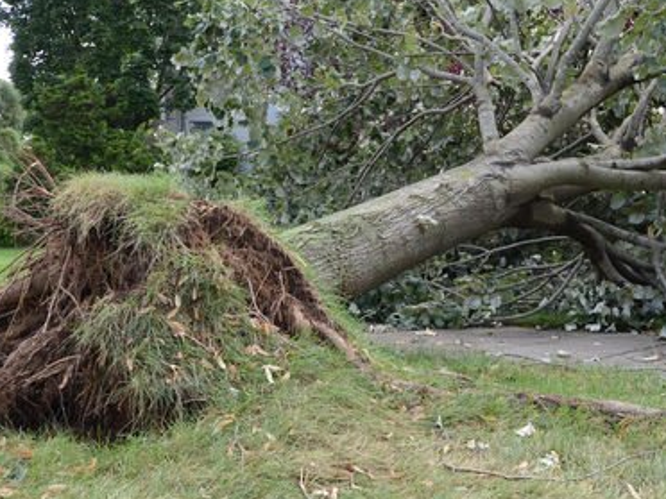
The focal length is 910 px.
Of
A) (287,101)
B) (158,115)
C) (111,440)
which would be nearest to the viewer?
(111,440)

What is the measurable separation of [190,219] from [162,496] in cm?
130

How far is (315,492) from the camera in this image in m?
2.40

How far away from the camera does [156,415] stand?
3.03 m

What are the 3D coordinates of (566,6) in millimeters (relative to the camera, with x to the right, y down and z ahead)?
(1163, -1213, 4487)

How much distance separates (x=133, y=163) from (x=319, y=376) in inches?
519

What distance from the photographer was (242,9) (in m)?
5.42

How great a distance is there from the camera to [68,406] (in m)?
3.25

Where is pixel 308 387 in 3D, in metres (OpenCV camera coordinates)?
(-0.08, 0.47, 3.16)

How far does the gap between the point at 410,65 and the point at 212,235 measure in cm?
250

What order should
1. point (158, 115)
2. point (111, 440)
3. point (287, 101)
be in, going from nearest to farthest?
1. point (111, 440)
2. point (287, 101)
3. point (158, 115)

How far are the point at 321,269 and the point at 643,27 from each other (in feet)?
6.16

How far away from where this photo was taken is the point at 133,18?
2455cm

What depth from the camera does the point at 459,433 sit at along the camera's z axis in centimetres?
290

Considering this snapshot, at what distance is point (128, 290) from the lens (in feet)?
10.8

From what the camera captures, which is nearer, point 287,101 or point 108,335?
point 108,335

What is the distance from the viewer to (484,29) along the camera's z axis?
524cm

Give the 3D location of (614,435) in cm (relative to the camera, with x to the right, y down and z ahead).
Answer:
(87, 57, 279)

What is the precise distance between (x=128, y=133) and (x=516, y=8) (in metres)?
15.3

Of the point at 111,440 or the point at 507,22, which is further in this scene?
the point at 507,22

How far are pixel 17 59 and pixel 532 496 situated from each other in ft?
83.4

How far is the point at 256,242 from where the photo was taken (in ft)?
12.2

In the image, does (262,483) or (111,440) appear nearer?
(262,483)
